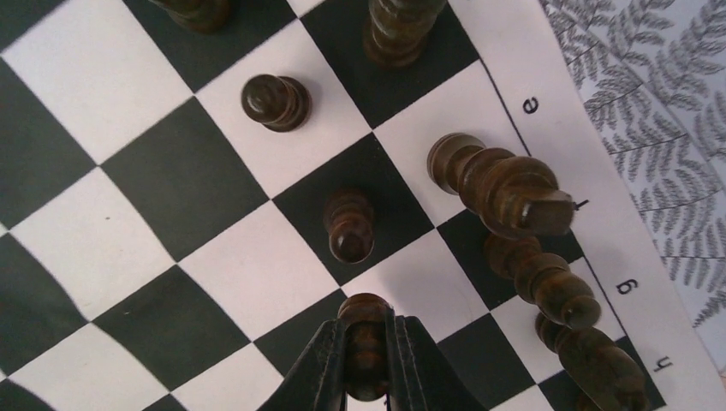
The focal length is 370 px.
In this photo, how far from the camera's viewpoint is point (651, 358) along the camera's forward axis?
0.13m

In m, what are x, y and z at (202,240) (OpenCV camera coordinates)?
(-0.051, 0.010, 0.116)

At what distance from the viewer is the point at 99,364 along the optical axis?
126 millimetres

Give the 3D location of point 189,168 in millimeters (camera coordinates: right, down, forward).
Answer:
(-53, -12, 110)

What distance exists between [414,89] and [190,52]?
64 millimetres

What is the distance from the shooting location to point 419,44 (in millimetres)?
94

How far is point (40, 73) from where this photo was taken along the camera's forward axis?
10.2 centimetres

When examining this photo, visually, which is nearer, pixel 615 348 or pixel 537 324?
pixel 615 348

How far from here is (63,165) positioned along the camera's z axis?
10.9cm

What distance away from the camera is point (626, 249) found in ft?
0.40

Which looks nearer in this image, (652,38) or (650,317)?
(652,38)

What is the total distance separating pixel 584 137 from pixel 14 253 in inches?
7.18

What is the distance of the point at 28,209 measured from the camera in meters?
0.11

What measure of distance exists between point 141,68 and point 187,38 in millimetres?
16

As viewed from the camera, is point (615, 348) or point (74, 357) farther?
point (74, 357)

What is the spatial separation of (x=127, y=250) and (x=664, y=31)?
0.18 meters

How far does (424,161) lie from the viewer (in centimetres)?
11.2

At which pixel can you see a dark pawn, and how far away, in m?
(365, 341), 0.077 m
